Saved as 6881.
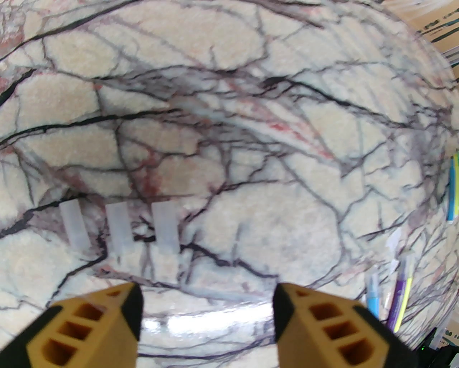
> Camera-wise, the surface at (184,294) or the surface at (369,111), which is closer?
surface at (184,294)
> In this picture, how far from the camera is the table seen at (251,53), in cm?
18.3
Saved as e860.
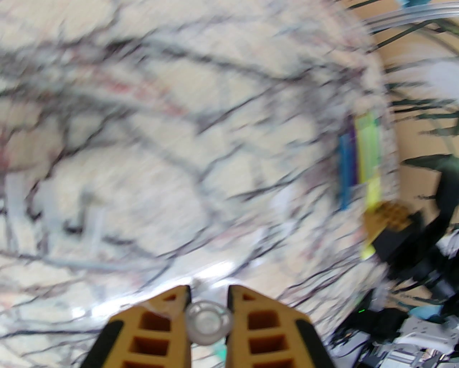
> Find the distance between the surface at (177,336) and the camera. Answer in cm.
5.5
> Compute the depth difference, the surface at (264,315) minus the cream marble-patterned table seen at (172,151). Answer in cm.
-12.3
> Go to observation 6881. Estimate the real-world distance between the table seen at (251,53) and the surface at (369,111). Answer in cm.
14.2
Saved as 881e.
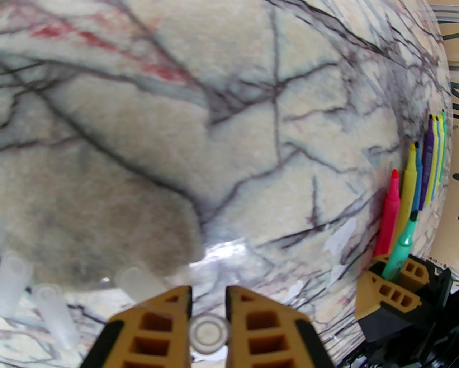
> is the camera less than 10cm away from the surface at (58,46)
Yes
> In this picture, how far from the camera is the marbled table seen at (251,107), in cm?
9.7
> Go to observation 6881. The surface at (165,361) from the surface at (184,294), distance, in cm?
7.5
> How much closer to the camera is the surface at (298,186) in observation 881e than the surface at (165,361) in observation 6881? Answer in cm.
4.2
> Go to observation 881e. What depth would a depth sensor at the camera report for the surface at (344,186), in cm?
13.1
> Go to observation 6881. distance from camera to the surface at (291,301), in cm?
7.0
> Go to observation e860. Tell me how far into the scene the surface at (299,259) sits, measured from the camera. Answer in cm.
27.7
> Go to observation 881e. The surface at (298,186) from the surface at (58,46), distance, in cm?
12.5
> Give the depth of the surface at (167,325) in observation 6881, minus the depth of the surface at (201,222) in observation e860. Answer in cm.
-4.6
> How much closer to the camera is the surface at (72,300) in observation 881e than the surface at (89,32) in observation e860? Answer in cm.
6.4
